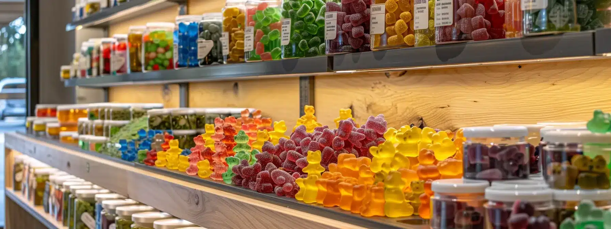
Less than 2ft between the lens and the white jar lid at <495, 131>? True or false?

False

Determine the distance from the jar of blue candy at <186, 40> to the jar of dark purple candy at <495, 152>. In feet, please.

3.7

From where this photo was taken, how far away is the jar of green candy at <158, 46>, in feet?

8.2

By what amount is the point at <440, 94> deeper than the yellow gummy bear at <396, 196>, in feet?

1.2

